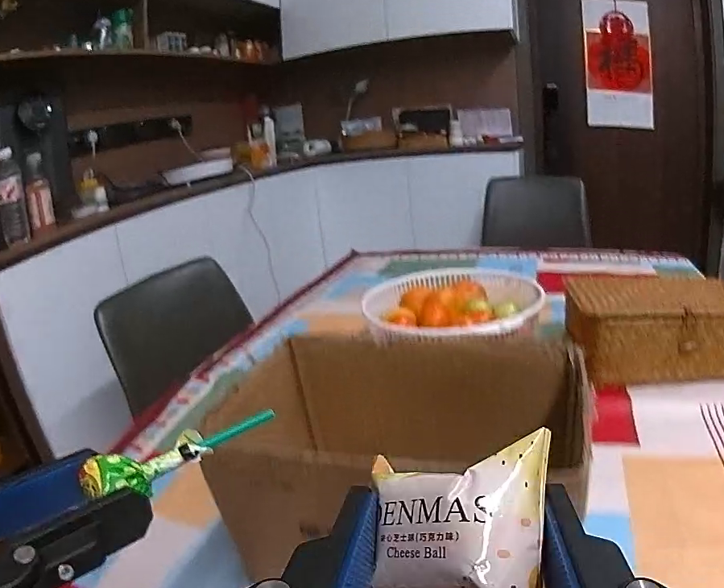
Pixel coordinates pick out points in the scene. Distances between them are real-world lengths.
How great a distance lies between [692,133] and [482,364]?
236.4 centimetres

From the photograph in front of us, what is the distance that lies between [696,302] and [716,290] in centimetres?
8.0

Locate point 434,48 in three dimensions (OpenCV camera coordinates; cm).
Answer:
(28.6, -115.9, 211.7)

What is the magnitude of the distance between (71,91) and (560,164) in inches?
84.89

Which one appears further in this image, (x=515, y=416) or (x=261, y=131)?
(x=261, y=131)

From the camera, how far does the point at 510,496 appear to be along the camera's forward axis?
0.328ft

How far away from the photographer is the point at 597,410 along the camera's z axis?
19.39 inches

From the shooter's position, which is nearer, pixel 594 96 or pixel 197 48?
pixel 197 48

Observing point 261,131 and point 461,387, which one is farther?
point 261,131

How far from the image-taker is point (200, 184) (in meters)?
1.52

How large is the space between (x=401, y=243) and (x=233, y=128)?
1.02 m

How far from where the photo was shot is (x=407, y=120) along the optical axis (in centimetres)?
222.5

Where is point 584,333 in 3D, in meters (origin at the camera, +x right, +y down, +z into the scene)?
(0.267, 0.043, 0.556)

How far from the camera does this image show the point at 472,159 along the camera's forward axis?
1.97m

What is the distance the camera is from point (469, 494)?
10.2cm

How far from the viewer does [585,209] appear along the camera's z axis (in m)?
1.63

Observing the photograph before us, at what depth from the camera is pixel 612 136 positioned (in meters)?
2.13

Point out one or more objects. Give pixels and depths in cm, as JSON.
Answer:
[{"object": "long white counter", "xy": [256, 197], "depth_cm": 177.9}, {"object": "dark door", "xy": [619, 170], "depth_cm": 216.8}, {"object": "grey chair", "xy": [171, 326], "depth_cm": 99.6}, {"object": "wicker case", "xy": [667, 326], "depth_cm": 49.6}, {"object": "cheese ball bag", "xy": [465, 540], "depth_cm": 9.5}]
